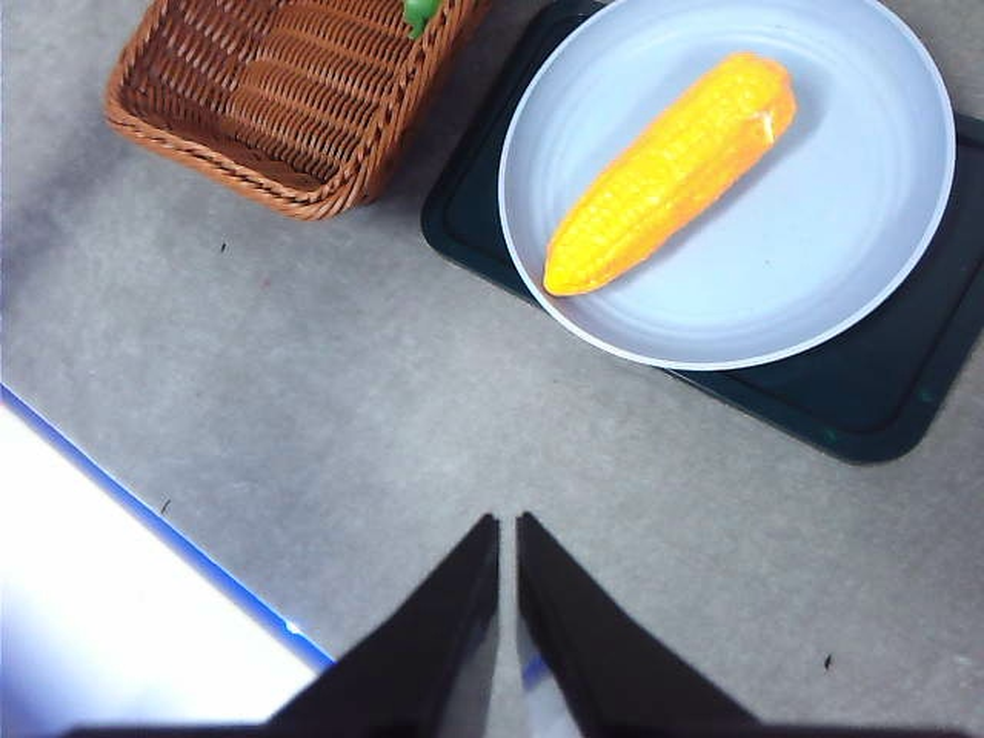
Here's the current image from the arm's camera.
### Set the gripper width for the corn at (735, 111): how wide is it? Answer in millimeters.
About 44 mm.

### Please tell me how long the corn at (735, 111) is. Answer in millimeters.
138 mm or so.

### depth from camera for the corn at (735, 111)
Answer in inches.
It's roughly 12 in from the lens.

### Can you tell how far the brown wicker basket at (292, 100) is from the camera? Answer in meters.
Approximately 0.42 m.

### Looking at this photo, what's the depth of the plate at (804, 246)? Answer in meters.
Looks like 0.32 m.

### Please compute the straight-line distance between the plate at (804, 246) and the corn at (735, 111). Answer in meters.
Close to 0.07 m.

